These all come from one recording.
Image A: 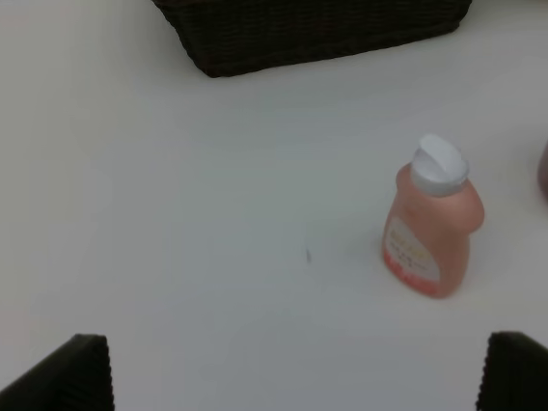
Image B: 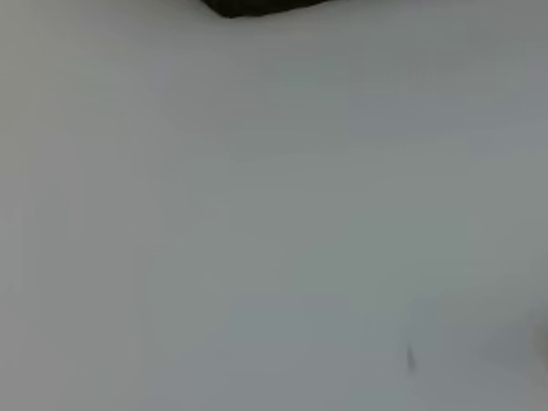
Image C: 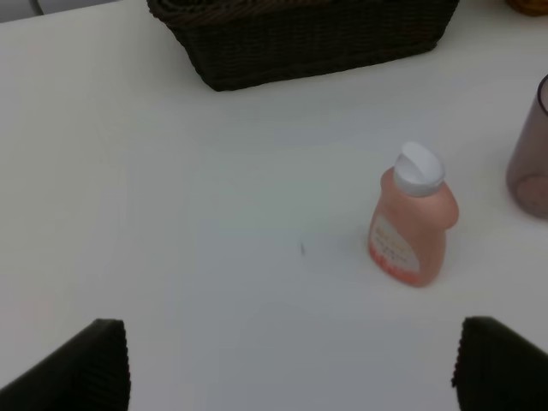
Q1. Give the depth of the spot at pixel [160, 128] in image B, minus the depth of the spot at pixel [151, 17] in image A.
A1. -7.9 cm

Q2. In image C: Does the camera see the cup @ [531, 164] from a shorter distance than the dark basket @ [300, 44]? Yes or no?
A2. yes

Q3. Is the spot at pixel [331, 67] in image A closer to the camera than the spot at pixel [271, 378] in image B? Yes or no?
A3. no

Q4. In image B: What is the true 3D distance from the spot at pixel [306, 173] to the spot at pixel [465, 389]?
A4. 11.4 cm

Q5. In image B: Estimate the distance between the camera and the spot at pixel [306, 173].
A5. 44.5 cm

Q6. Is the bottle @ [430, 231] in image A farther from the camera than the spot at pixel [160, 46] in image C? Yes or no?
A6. no

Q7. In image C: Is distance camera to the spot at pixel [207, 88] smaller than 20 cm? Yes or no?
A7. no

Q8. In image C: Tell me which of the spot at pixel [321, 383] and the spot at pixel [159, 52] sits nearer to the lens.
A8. the spot at pixel [321, 383]

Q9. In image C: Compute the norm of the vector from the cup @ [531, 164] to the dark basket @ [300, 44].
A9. 21.6 cm

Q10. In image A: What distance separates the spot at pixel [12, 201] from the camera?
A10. 42.8 cm

